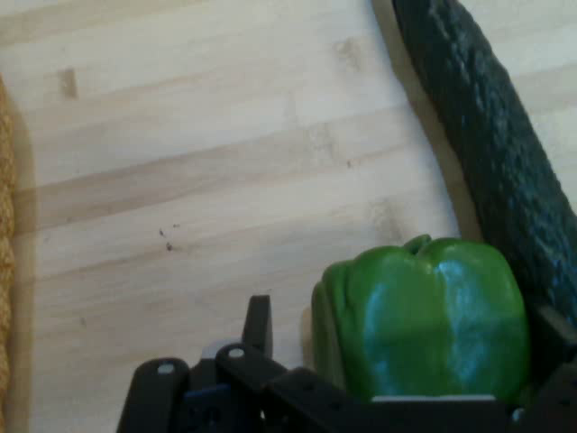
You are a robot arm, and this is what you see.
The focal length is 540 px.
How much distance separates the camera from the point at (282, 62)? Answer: Its depth is about 11.6 inches.
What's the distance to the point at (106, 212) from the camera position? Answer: Looks like 10.5 inches.
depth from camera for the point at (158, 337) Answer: Estimated at 9.6 inches.
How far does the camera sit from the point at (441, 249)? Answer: 7.3 inches from the camera.
